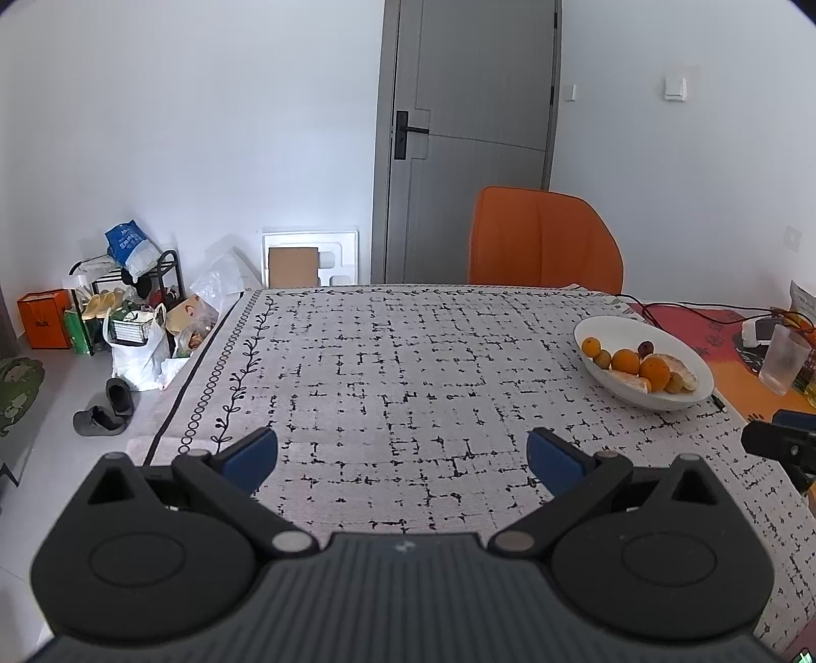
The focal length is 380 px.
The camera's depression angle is 29 degrees.
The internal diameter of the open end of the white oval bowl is 7.6 inches.
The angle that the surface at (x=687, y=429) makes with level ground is 0 degrees.
